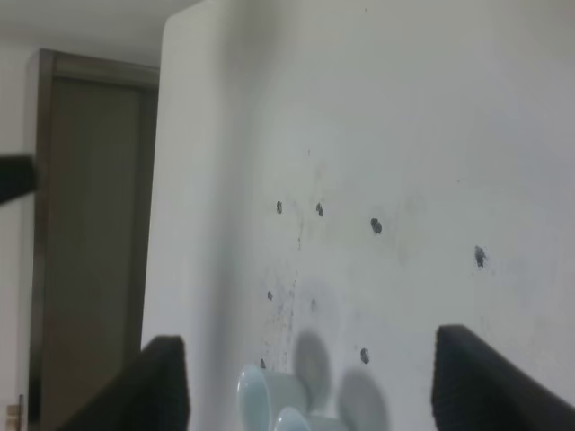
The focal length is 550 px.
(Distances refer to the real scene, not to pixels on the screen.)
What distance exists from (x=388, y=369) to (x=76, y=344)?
3.104 feet

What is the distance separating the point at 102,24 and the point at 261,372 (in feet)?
2.12

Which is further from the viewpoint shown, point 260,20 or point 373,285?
point 260,20

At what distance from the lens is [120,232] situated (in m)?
1.11

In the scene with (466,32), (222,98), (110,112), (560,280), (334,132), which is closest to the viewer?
(560,280)

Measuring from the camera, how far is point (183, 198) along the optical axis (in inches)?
26.93

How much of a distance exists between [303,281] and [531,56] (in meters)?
0.23

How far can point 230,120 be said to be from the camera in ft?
1.82

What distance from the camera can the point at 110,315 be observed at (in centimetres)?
114.5

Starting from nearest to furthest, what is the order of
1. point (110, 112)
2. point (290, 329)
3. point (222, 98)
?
point (290, 329) → point (222, 98) → point (110, 112)

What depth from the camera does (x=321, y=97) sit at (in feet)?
1.32

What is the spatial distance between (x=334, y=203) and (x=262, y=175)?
0.12 m

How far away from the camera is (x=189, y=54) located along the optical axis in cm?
67.0

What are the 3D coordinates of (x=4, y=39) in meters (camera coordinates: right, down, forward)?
(-0.459, -0.287, 0.890)

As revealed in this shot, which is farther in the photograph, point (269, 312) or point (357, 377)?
point (269, 312)

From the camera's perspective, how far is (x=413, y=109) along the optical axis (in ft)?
1.04

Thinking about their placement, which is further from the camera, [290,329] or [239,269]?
[239,269]

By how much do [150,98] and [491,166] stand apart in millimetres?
915

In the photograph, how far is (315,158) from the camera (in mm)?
408

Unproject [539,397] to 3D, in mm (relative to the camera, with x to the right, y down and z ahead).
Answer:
(40, 29, 88)

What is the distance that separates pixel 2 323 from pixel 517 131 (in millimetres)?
1026

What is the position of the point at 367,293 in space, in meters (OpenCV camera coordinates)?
(0.050, 0.049, 0.351)

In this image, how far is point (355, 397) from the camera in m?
0.36
